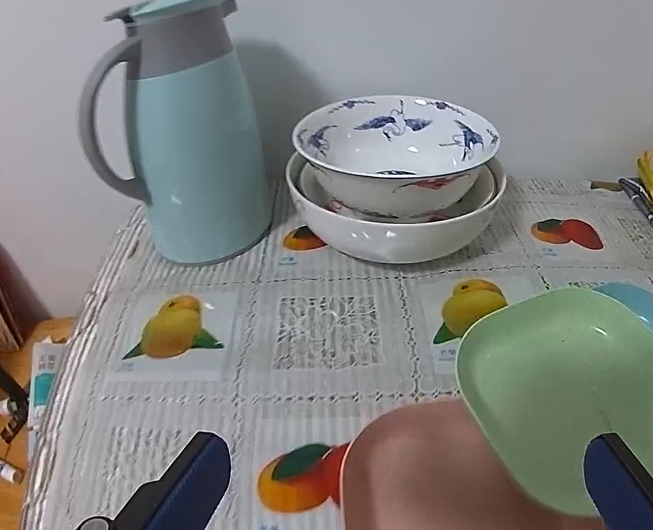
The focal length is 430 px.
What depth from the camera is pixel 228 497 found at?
23.4cm

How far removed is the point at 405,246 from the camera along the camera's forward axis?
32.6 centimetres

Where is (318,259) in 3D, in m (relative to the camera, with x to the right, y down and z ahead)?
(-0.008, -0.005, 0.389)

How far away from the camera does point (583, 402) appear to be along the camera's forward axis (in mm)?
221

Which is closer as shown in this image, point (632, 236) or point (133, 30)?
point (133, 30)

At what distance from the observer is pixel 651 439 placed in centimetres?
18.1

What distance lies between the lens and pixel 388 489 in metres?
0.225

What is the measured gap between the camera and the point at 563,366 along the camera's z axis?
23.9cm

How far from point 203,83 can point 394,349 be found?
0.252 m

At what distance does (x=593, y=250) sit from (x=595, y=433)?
237 millimetres

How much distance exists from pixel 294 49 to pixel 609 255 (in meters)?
0.388

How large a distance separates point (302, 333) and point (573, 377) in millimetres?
197

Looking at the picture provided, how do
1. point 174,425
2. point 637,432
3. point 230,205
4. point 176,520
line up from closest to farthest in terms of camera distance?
point 176,520
point 637,432
point 174,425
point 230,205

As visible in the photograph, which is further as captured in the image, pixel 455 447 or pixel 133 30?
pixel 133 30

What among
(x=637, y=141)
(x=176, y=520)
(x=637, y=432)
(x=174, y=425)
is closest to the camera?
(x=176, y=520)

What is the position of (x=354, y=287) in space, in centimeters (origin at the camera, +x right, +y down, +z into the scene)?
(2.3, 1.9, 35.9)

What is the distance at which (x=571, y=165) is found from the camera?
0.488 metres

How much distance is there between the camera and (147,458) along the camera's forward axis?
25.4 cm

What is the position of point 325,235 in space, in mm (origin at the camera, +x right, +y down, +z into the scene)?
(-1, -24, 349)

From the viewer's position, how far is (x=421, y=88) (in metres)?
0.440

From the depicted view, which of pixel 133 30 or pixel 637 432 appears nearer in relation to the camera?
pixel 637 432

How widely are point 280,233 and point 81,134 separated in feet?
0.707

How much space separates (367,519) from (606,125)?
1.728 feet
